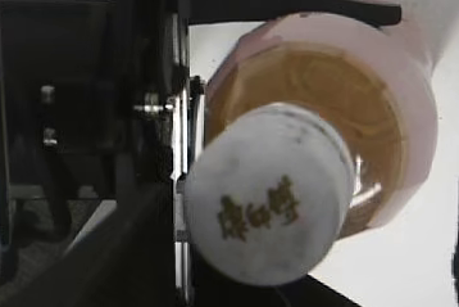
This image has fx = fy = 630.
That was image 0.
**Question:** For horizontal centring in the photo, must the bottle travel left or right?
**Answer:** left

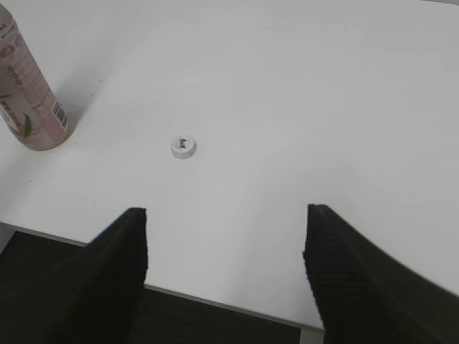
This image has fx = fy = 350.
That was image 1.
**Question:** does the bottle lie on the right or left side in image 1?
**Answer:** left

